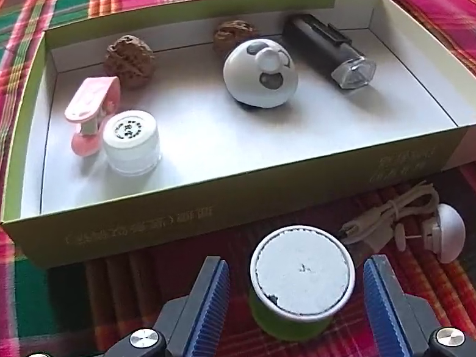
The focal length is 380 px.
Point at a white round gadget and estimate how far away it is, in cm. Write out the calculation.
Position in the image: (259, 72)
Edges: (223, 74), (298, 74)
Apparent size = 298 - 223 = 75 px
Real size ≈ 4.2 cm
Distance from the camera = focal length · real size / apparent size = 380 · 4.2 / 75 = 21.3 cm
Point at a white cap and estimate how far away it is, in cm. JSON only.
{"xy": [131, 142], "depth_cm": 15.5}
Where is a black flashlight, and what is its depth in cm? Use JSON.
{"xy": [328, 50], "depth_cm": 21.7}
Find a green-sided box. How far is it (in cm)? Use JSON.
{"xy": [148, 224], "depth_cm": 13.1}
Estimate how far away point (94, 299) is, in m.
0.13
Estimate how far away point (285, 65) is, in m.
0.20
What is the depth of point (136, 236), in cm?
13.3
